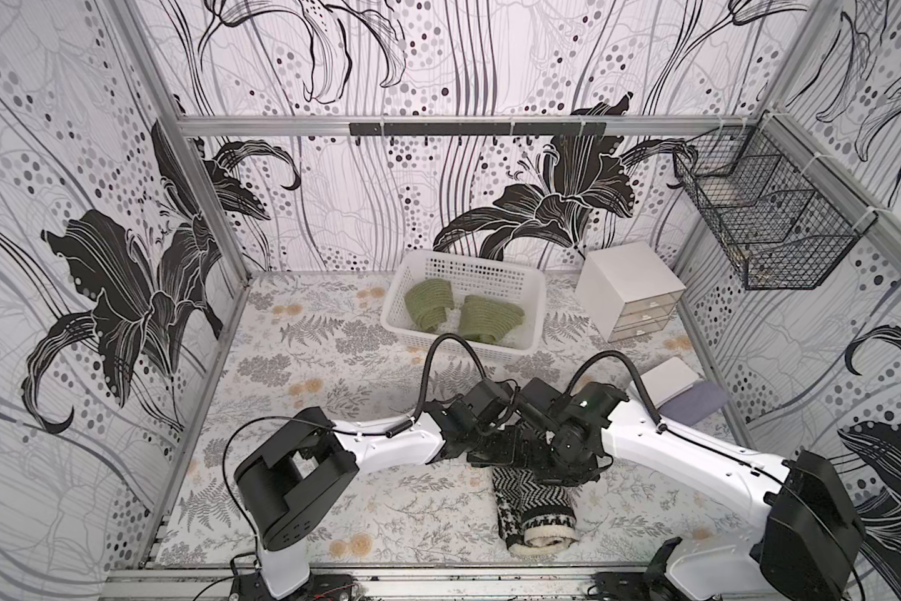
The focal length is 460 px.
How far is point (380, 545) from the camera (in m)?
0.81
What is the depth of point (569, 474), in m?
0.68
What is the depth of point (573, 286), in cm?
119.5
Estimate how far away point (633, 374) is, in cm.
60.4
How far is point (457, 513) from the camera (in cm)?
84.3
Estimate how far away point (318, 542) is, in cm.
81.4
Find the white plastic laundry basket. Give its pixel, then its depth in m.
(499, 306), 1.053 m
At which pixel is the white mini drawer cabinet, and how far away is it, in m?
(628, 291), 0.999 m
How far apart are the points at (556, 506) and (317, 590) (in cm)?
41.7
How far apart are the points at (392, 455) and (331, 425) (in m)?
0.09
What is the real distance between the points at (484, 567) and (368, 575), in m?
0.20
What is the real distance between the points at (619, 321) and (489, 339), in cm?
29.7
